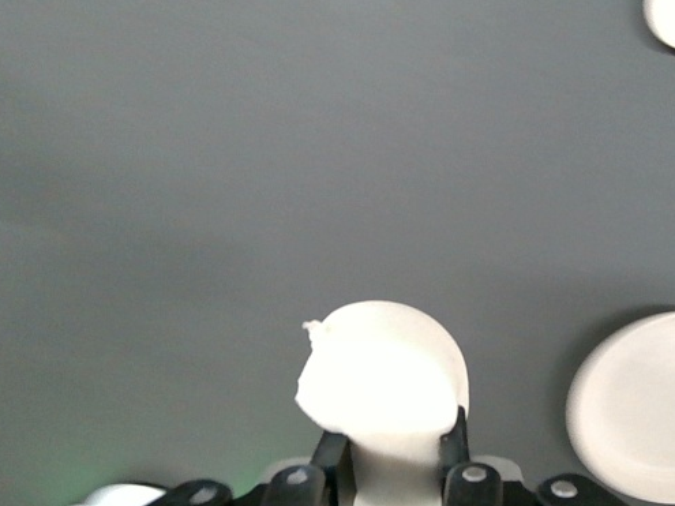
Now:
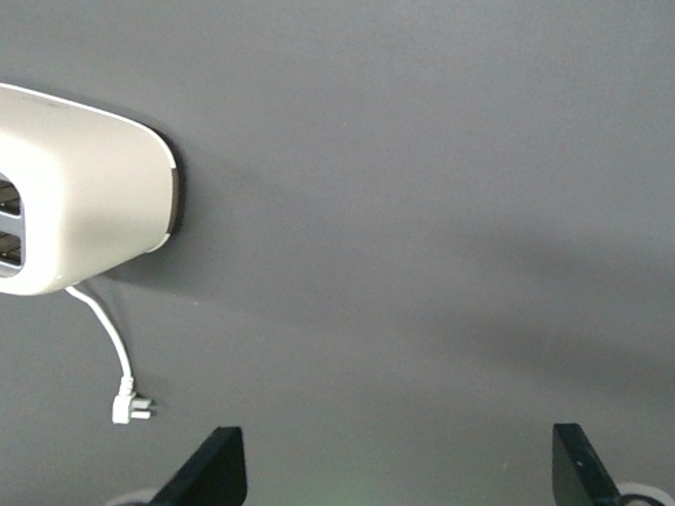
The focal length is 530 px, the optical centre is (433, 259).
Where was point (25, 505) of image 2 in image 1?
out of view
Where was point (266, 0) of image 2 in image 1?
out of view
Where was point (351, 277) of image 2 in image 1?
[58, 162]
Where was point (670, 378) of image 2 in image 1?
[407, 269]
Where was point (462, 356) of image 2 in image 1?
[187, 251]
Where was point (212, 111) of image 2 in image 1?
out of view
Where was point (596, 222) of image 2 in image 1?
[300, 86]
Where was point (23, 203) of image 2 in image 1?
out of view
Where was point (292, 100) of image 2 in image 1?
out of view
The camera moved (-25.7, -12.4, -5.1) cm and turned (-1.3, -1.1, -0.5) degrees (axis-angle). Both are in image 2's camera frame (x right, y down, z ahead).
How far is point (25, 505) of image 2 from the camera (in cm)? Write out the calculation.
In image 1: out of view, so can't triangulate
Depth by eye ≈ 71.5 cm
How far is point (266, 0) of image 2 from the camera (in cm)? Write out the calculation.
In image 1: out of view, so can't triangulate
Depth by eye ≈ 47.5 cm
